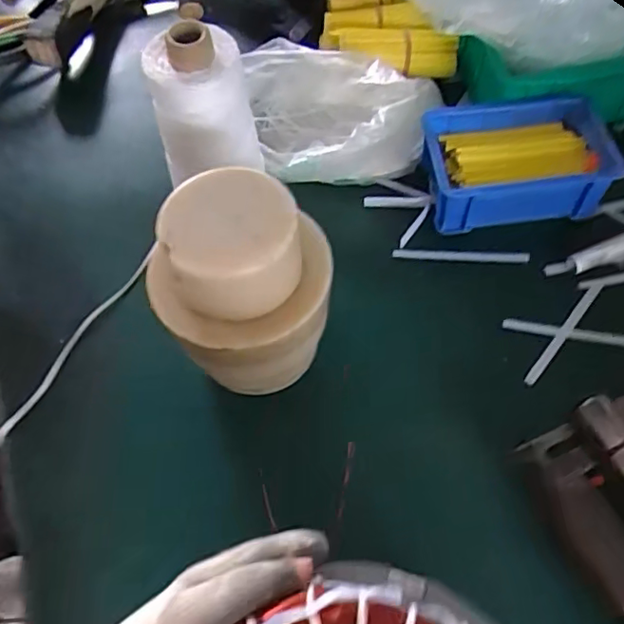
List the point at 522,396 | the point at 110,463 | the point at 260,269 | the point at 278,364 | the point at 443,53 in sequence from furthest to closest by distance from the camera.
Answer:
the point at 443,53 → the point at 110,463 → the point at 522,396 → the point at 278,364 → the point at 260,269

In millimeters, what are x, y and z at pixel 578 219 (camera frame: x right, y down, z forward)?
(217, -75, 489)

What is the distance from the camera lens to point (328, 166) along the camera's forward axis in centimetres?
49.9

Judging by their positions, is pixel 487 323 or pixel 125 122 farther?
pixel 125 122

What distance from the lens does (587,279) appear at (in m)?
0.468

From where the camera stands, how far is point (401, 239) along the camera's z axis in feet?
1.619

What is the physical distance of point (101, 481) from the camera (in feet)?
1.537

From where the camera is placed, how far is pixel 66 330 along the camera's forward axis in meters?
0.485

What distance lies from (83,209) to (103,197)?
22mm

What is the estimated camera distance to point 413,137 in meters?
0.500

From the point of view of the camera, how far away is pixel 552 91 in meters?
0.489

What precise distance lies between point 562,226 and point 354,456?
0.825ft

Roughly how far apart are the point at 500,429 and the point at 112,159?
1.421 ft

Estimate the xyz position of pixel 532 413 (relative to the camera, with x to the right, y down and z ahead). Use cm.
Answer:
(15.5, 7.2, 42.1)

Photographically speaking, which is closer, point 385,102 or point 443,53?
point 385,102

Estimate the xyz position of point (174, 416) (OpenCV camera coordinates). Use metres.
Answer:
(-0.112, 0.085, 0.487)

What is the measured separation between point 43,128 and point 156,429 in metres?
0.327

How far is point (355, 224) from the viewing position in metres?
0.517

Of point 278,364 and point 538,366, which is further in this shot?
point 538,366

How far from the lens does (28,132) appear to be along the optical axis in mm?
592

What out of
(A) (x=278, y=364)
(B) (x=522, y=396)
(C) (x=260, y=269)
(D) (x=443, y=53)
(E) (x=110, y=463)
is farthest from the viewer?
(D) (x=443, y=53)

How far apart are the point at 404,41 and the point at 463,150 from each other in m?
0.135

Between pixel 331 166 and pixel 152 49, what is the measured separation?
6.56 inches
